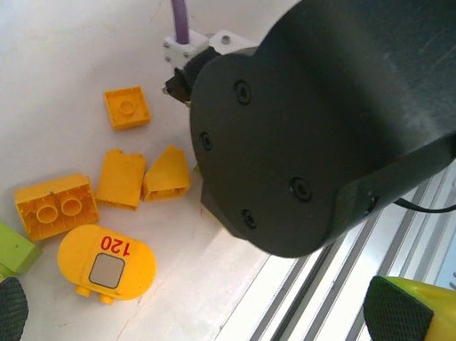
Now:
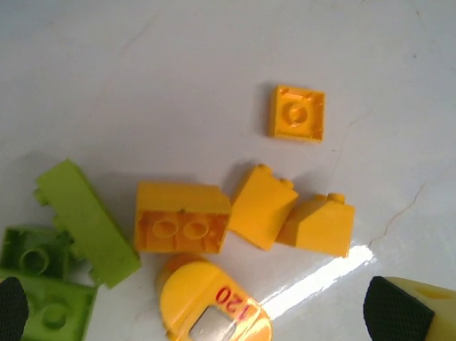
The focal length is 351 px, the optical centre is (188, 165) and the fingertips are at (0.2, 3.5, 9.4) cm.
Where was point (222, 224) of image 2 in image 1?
[88, 193]
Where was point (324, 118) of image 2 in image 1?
[145, 102]
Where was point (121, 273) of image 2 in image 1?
[20, 257]
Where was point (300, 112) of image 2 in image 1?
[127, 104]
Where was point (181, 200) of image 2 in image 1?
[49, 187]
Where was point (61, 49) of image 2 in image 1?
out of view
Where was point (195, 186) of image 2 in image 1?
[58, 177]
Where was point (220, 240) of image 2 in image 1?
[93, 207]
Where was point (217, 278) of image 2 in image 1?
[97, 232]
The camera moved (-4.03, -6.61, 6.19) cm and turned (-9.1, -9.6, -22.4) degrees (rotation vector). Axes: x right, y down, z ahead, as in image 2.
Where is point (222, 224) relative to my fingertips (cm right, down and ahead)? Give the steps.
Same point in image 1: (88, 193)
Lens distortion: small
Corrected for the turn = (88, 193) rotated by (9.1, 9.6, 22.4) degrees = (155, 110)
Disparity in y = 110 - 224 = -114 px
Pixels from centre = 110 - 165 = -55 px
Depth = (focal length * move down - pixels from centre * move ahead) / disparity = (351 * (-6.61) - (-55) * 6.19) / (-114) = (-2320.11 - (-340.45)) / (-114) = -1979.66 / (-114) = 17.4 cm
Right of the camera = (x - centre x) * depth / focal length = (222 - 188) * 17.4 / 351 = 1.7 cm
Down from the camera = (y - centre y) * depth / focal length = (224 - 165) * 17.4 / 351 = 2.9 cm
Offset = (right, down, depth) - fingertips = (1.7, 2.9, 17.4) - (0.2, 3.5, 9.4) = (1.5, -0.6, 8.0) cm
If I closed now, would that point be between the fingertips? no
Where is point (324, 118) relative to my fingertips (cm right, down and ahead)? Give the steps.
Same point in image 1: (145, 102)
Lens distortion: small
Corrected for the turn = (145, 102) rotated by (9.1, 9.6, 22.4) degrees = (242, 43)
Disparity in x = 242 - 324 = -82 px
Pixels from centre = 242 - 188 = 54 px
Depth = (focal length * move right - pixels from centre * move ahead) / disparity = (351 * (-4.03) - 54 * 6.19) / (-82) = (-1414.53 - 334.26) / (-82) = -1748.79 / (-82) = 21.3 cm
Right of the camera = (x - centre x) * depth / focal length = (324 - 188) * 21.3 / 351 = 8.3 cm
Down from the camera = (y - centre y) * depth / focal length = (118 - 165) * 21.3 / 351 = -2.9 cm
Offset = (right, down, depth) - fingertips = (8.3, -2.9, 21.3) - (0.2, 3.5, 9.4) = (8.1, -6.4, 11.9) cm
If I closed now, would that point be between the fingertips? no
